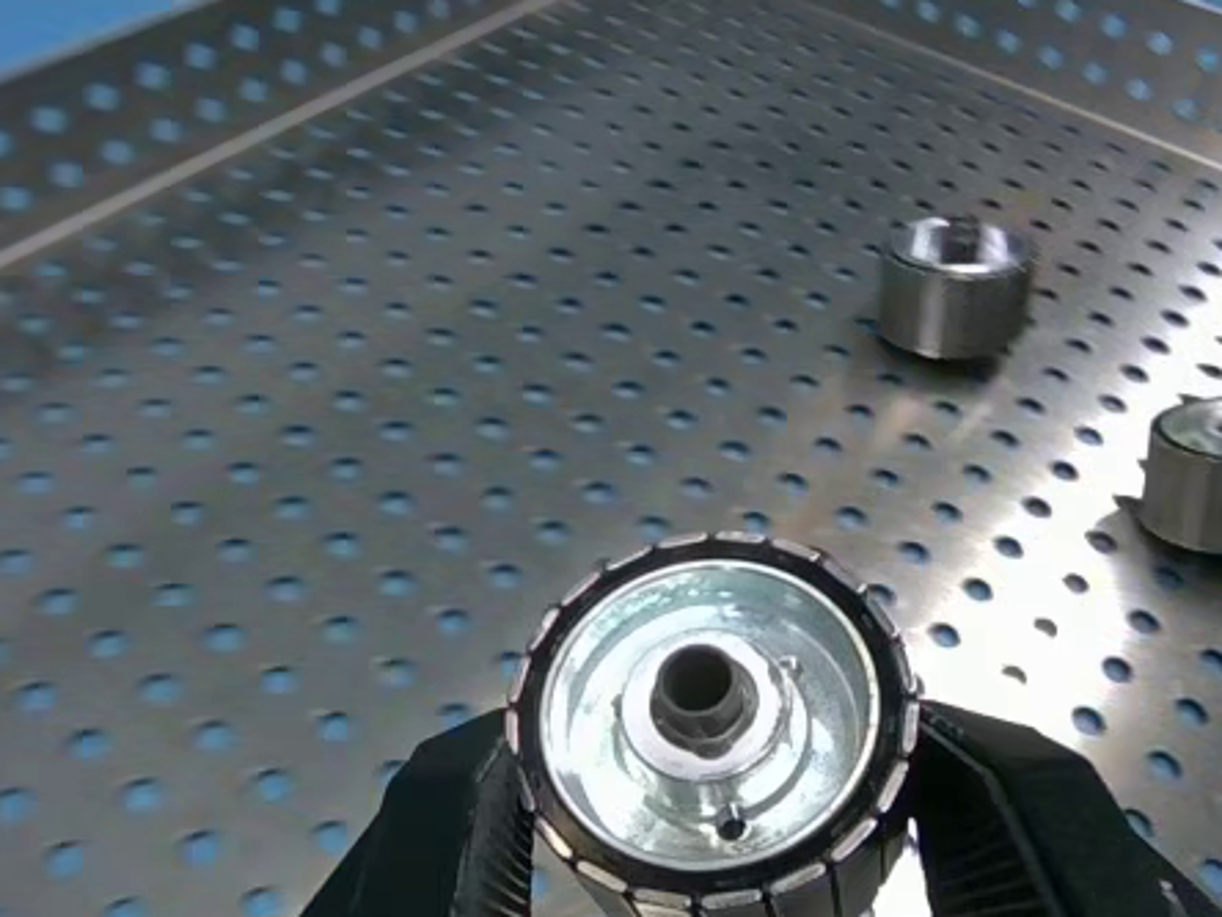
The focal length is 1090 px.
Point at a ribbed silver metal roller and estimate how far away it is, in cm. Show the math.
Pixel: (711, 709)
Opposite edges: (539, 816), (914, 680)
Size in the image = √((914 − 539)² + (816 − 680)²) = 399 px
Physical size ≈ 3.6 cm
Depth = focal length × physical size / size in the image = 1090 × 3.6 / 399 = 9.8 cm
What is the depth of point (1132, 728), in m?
0.224
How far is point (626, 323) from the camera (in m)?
0.294
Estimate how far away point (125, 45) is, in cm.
31.2
